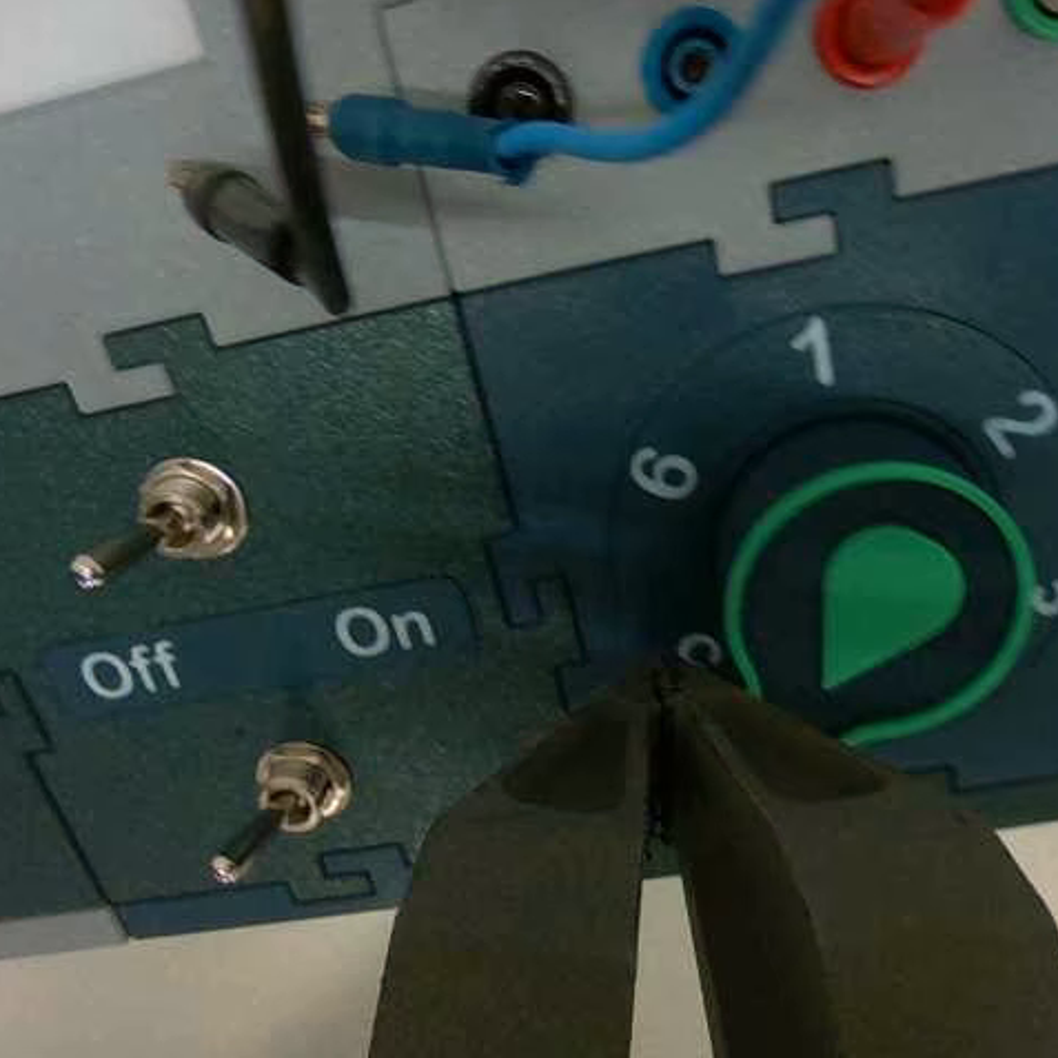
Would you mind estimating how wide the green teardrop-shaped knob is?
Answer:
About 1.9cm across.
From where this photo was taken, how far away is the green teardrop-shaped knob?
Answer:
Close to 12.6cm.
